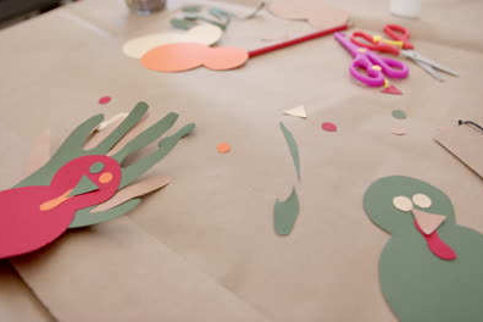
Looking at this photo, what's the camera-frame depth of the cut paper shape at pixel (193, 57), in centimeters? The depth is 66.8 centimeters.
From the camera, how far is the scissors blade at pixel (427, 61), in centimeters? I'd estimate 62.3 centimeters.
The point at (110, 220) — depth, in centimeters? The depth is 44.3 centimeters.
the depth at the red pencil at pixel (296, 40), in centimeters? About 69.3 centimeters.
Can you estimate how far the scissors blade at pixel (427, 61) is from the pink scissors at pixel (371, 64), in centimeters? approx 7.6 centimeters
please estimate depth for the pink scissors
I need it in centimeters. The depth is 62.5 centimeters.
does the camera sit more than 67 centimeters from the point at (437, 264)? No
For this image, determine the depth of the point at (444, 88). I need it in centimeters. Roughly 58.1 centimeters.
